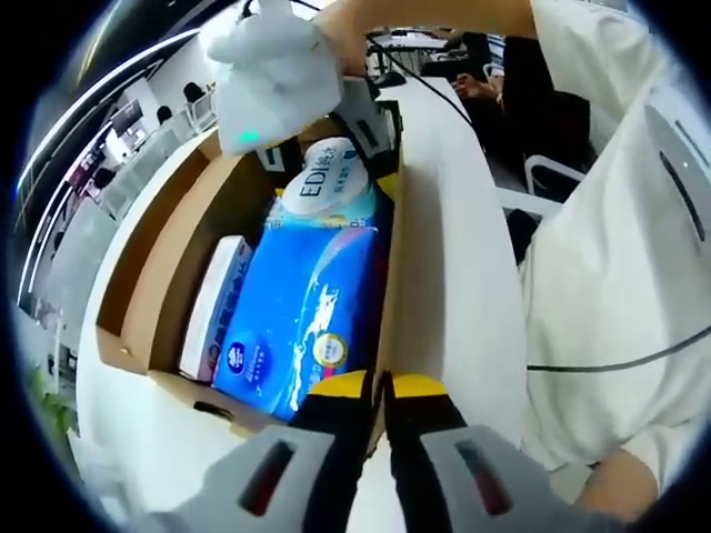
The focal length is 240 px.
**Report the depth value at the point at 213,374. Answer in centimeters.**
13.0 cm

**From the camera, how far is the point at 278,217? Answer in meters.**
0.183 m

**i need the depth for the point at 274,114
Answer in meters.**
0.084 m

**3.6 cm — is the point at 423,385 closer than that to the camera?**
nope

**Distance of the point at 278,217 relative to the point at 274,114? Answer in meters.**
0.108 m

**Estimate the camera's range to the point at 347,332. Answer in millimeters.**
129 mm

